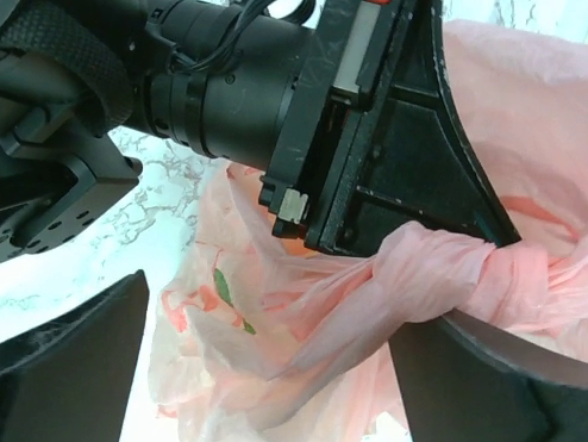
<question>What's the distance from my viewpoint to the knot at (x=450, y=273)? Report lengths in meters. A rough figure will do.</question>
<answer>approximately 0.12 m</answer>
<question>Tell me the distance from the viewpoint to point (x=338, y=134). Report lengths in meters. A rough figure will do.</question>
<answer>approximately 0.16 m</answer>
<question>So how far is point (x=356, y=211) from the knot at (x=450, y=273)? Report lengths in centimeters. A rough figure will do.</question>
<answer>approximately 5 cm</answer>
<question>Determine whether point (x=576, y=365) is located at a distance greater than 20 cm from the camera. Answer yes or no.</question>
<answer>no</answer>
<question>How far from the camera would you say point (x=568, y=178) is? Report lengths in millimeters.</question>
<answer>approximately 160 mm</answer>
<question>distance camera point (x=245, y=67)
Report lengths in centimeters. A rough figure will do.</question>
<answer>approximately 16 cm</answer>
